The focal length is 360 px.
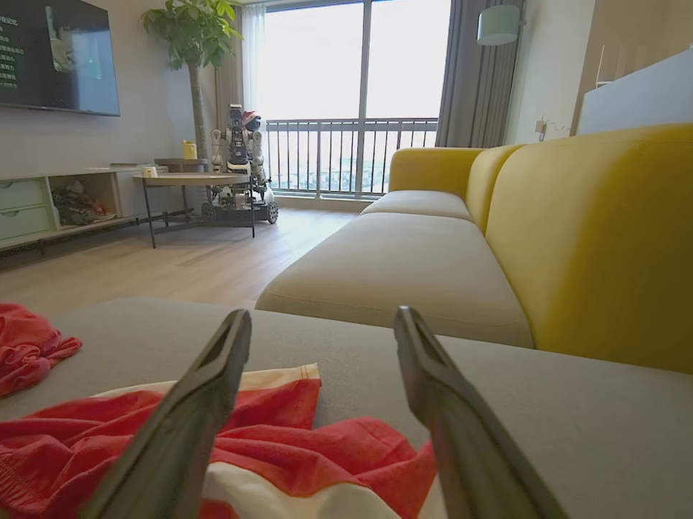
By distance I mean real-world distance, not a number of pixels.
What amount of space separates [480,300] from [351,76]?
3.909 m

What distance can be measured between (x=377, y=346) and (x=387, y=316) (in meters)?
0.247

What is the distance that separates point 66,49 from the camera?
2297mm

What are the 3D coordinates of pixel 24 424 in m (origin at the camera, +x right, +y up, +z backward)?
(-0.246, -0.126, -0.237)

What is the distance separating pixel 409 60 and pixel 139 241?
315.7 cm

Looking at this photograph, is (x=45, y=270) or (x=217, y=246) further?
(x=217, y=246)

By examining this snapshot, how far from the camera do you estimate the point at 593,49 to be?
1642 millimetres

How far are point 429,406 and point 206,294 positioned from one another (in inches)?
66.93

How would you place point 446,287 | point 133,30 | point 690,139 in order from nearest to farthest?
point 690,139 < point 446,287 < point 133,30

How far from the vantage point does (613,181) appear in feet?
1.873

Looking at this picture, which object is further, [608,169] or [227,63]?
[227,63]

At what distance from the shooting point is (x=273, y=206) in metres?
3.399

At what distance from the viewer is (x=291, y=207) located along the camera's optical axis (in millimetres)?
4274

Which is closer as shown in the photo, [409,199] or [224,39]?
[409,199]

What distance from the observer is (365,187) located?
167.90 inches

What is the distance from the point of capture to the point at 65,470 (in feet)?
0.743

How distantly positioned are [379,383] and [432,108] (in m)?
3.982

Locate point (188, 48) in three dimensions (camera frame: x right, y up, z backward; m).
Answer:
(-1.454, 1.948, -3.295)

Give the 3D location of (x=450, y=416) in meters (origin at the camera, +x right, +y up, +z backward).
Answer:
(0.021, -0.032, -0.071)

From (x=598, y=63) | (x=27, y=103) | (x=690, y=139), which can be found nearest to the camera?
(x=690, y=139)

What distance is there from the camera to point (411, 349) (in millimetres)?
89

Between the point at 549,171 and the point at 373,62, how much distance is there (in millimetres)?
3617

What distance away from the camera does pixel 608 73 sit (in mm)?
1623
